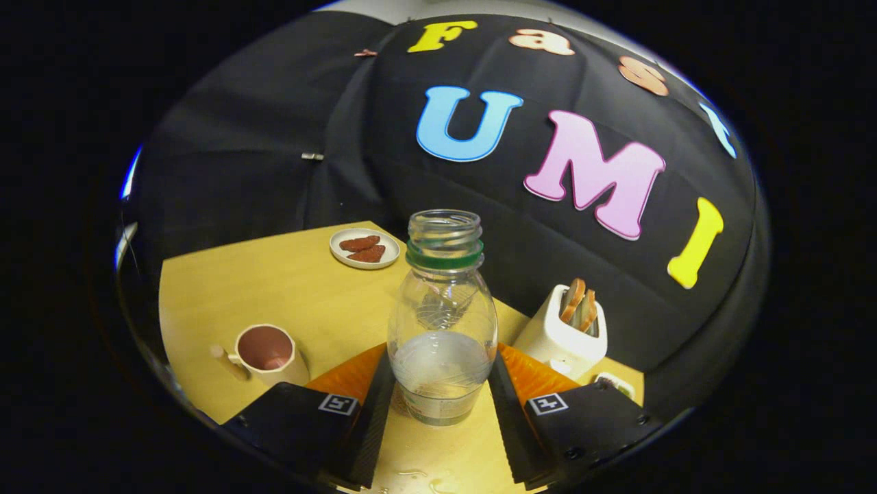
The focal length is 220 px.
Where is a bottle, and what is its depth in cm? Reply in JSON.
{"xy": [442, 316], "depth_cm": 9.5}
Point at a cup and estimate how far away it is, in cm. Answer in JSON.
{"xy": [266, 350], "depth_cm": 20.1}
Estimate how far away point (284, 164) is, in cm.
72.6
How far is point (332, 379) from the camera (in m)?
0.087
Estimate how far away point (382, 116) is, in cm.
68.0
